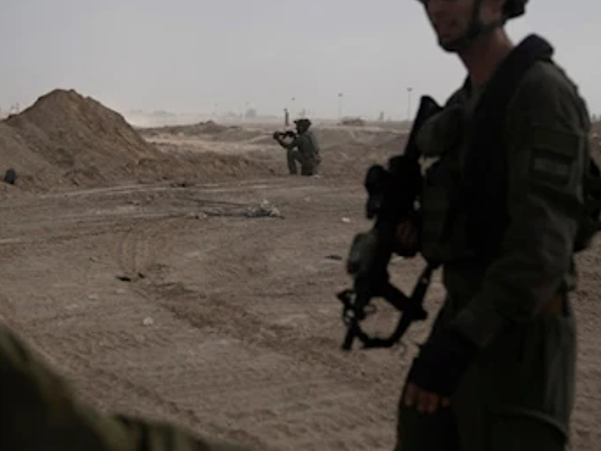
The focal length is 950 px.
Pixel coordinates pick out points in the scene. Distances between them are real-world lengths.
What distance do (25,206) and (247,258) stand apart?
6.58m

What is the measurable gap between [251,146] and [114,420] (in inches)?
1667

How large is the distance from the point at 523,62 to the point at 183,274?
25.3 feet

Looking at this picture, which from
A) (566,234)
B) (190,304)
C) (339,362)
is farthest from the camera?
(190,304)

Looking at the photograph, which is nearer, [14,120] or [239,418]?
[239,418]

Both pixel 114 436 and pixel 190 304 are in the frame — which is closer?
pixel 114 436

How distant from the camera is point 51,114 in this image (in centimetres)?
2876

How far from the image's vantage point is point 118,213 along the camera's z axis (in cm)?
1531

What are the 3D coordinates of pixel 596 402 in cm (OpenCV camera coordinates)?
(184, 110, 600)

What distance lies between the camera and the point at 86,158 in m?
26.0

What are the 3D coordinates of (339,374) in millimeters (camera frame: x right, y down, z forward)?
(256, 993, 6396)

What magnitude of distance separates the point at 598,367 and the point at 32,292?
5143 millimetres

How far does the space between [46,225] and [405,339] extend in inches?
309

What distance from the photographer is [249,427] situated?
5.41 meters

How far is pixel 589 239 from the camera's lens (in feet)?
9.05

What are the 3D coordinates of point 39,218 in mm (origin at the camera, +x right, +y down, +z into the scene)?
(-3995, -107, 14478)

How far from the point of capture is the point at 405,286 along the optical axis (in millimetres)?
9448

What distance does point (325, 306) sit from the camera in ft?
28.0

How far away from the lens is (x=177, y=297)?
8.91 metres

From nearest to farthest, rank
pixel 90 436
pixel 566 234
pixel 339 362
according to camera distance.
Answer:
pixel 90 436
pixel 566 234
pixel 339 362

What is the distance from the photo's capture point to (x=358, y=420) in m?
5.53

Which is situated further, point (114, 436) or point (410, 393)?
point (410, 393)

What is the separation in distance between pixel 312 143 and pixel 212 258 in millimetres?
13094
